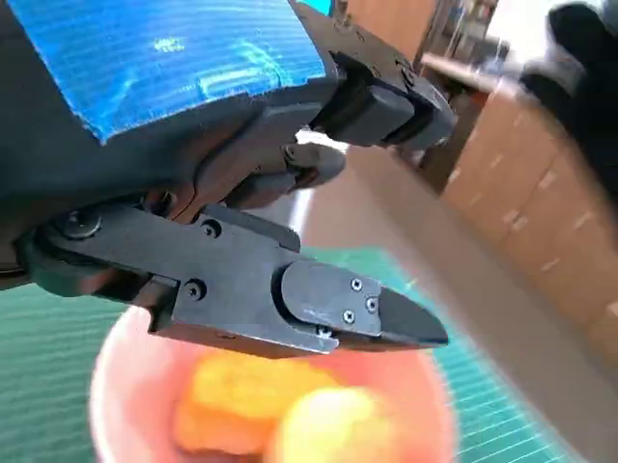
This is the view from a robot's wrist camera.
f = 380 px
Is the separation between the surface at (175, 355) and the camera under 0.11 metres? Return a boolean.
False
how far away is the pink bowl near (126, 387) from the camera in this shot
Roughly 0.195 metres.
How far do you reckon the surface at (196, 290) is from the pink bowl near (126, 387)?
Roughly 0.158 metres.
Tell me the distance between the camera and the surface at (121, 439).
Roughly 0.172 metres.
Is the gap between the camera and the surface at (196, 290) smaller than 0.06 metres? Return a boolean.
False
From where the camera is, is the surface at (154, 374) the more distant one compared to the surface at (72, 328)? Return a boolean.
False
